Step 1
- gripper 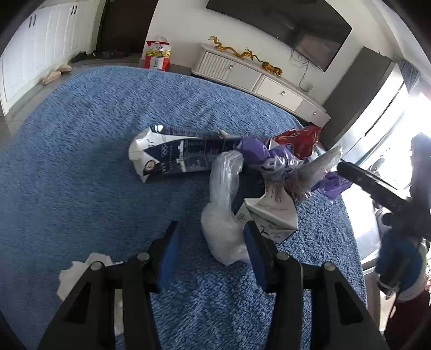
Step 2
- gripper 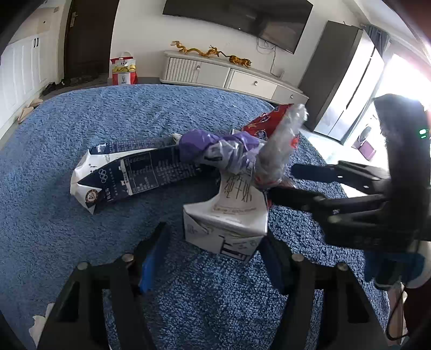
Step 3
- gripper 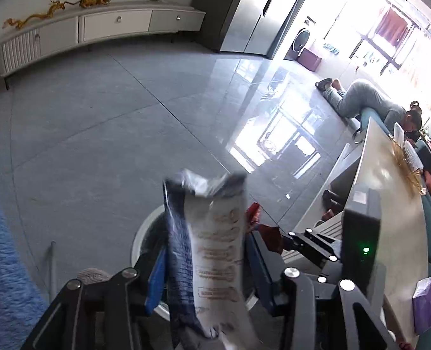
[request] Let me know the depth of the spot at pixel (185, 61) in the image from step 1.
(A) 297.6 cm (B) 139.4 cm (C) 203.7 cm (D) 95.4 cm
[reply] (B) 139.4 cm
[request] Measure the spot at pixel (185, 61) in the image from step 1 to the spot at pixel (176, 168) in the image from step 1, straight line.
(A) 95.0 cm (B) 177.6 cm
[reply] (B) 177.6 cm
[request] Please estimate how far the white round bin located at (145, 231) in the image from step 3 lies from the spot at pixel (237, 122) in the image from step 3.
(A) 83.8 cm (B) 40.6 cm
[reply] (A) 83.8 cm
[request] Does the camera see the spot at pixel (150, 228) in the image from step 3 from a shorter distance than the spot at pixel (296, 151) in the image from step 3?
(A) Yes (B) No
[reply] (A) Yes
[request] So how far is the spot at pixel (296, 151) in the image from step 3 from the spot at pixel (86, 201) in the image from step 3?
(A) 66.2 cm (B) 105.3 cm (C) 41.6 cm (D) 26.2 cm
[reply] (B) 105.3 cm
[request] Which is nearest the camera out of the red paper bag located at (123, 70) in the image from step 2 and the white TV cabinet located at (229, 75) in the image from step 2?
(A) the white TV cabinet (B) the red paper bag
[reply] (B) the red paper bag
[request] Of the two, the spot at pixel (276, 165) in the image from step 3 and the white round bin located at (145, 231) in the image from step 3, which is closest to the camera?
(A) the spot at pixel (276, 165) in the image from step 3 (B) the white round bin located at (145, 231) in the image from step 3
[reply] (B) the white round bin located at (145, 231) in the image from step 3
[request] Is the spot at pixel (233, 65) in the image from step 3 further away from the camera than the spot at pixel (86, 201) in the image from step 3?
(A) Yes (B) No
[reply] (A) Yes
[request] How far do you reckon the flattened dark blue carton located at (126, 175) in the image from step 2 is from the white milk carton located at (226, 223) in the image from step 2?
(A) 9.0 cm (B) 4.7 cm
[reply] (A) 9.0 cm
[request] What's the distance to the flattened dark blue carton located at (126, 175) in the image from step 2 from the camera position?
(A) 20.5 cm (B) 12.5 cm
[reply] (B) 12.5 cm
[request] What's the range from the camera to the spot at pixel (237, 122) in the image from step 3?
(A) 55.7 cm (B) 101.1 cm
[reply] (B) 101.1 cm
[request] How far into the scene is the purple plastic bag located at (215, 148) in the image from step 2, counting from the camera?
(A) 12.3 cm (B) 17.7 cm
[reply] (A) 12.3 cm
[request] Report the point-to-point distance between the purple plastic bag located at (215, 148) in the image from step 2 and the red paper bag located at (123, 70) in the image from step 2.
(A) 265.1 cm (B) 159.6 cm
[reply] (B) 159.6 cm
